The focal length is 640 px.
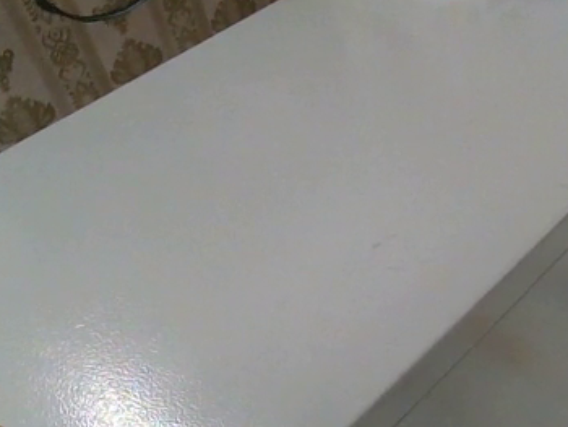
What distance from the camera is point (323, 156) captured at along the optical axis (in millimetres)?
239

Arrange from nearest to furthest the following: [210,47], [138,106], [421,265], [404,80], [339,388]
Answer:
1. [339,388]
2. [421,265]
3. [404,80]
4. [138,106]
5. [210,47]

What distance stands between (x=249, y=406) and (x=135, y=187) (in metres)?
0.113

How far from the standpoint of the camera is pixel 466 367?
192mm

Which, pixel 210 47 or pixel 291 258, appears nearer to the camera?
pixel 291 258

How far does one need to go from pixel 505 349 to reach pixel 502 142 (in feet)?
0.240

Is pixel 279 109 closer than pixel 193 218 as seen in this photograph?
No

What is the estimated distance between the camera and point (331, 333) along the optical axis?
17.9 centimetres

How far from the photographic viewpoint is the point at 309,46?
304 mm

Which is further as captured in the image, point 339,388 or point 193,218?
point 193,218

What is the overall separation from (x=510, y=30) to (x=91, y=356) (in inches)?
8.63

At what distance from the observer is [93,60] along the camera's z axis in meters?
0.715

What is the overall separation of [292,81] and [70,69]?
1.618 ft

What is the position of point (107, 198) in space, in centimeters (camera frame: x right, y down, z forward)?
(-6.7, -0.6, 24.8)

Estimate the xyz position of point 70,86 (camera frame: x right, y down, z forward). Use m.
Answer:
(-0.235, -0.140, 0.713)

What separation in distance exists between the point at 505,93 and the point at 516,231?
0.076 meters

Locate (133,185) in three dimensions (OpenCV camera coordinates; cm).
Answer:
(-5.8, -1.1, 25.0)

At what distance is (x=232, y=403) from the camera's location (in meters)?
0.169

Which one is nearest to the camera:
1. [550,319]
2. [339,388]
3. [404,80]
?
[339,388]

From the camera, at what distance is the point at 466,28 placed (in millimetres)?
287

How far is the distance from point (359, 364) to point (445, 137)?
10.1 cm

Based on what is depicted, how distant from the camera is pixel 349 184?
0.224 meters

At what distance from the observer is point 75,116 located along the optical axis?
299 mm
